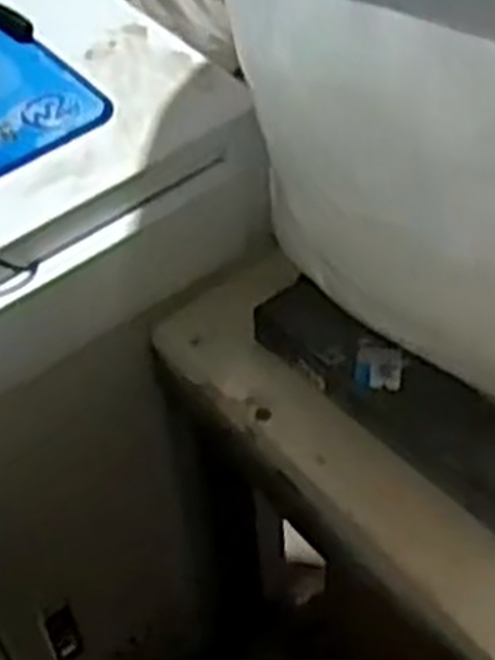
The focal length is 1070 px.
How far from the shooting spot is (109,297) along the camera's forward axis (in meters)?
0.601

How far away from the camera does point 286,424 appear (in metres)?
0.601

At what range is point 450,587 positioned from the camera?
0.536 meters

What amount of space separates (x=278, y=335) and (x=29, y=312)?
0.484 ft

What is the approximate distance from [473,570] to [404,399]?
9.8 cm

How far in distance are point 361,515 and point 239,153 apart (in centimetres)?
21.3

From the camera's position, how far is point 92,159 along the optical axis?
596mm

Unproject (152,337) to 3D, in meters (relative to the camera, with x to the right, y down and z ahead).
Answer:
(-0.059, 0.005, 0.659)

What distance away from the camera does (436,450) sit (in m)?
0.564

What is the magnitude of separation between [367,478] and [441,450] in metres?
0.042

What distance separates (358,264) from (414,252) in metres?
0.068

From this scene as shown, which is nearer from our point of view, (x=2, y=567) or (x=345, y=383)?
(x=345, y=383)

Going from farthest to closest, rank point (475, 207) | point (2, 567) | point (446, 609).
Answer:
point (2, 567) > point (446, 609) > point (475, 207)

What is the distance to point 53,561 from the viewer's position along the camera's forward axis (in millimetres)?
748

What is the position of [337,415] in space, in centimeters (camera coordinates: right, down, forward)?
(5.0, 4.8, 59.6)

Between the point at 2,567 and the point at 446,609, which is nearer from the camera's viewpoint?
the point at 446,609

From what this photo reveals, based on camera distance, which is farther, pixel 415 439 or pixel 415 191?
pixel 415 439

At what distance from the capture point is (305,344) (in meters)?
0.607

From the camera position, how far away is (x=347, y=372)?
0.598 m

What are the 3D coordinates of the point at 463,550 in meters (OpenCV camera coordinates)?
(0.110, 0.112, 0.547)

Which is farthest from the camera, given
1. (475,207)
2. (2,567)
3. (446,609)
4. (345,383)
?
(2,567)

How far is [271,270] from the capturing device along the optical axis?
2.189 ft
